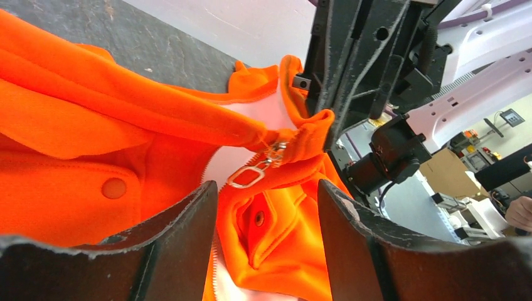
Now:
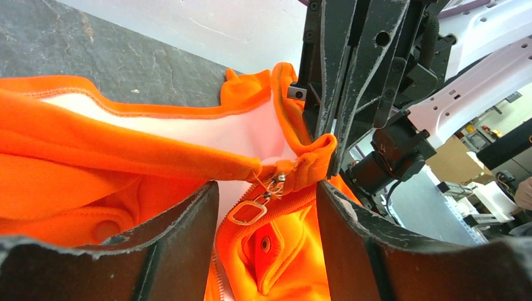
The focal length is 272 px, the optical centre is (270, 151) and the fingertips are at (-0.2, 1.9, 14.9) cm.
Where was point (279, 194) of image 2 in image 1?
[278, 162]
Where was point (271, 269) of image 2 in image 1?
[262, 242]
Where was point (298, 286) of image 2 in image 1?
[288, 264]
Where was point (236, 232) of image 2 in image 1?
[233, 196]
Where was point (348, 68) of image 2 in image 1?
[349, 57]
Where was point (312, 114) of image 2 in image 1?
[314, 101]
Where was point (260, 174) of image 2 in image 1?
[264, 137]
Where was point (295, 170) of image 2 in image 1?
[295, 139]
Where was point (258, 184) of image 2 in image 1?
[260, 153]
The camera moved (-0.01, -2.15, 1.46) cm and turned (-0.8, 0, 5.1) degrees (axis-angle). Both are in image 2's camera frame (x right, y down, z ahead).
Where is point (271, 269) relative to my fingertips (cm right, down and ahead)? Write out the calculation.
Match in image 1: (262, 242)
Lens distortion: small
Without the rotation = (262, 242) rotated by (0.8, 0, -5.1) degrees = (270, 238)
Parallax in y = 238 - 269 = -31 px
Pixels from centre = 238 - 151 = 87 px
Depth = (focal length · move down - pixels from centre · move ahead) / parallax = (272 · (-2.15) - 87 · 1.46) / (-31) = (-584.8 - 127.02) / (-31) = -711.82 / (-31) = 23.0 cm
Right of the camera = (x - centre x) · depth / focal length = (271 - 270) · 23.0 / 272 = 0.1 cm
Down from the camera = (y - centre y) · depth / focal length = (269 - 151) · 23.0 / 272 = 10.0 cm
From the fingertips = (right, down, depth) - fingertips = (0.1, 10.0, 23.0) - (-0.2, 1.9, 14.9) = (0.3, 8.1, 8.1) cm
Is that point where the fingertips would close? no
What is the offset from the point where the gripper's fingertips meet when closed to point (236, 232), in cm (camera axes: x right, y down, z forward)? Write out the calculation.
Match in image 1: (233, 196)
Lens distortion: small
Without the rotation = (233, 196) rotated by (0.8, 0, -5.1) degrees = (237, 195)
Parallax in y = 195 - 232 = -37 px
Pixels from centre = 195 - 151 = 44 px
Depth = (focal length · move down - pixels from centre · move ahead) / parallax = (272 · (-2.15) - 44 · 1.46) / (-37) = (-584.8 - 64.24) / (-37) = -649.04 / (-37) = 17.5 cm
Right of the camera = (x - centre x) · depth / focal length = (236 - 270) · 17.5 / 272 = -2.2 cm
Down from the camera = (y - centre y) · depth / focal length = (232 - 151) · 17.5 / 272 = 5.2 cm
From the fingertips = (right, down, depth) - fingertips = (-2.2, 5.2, 17.5) - (-0.2, 1.9, 14.9) = (-2.0, 3.3, 2.6) cm
Is that point where the fingertips would close? no
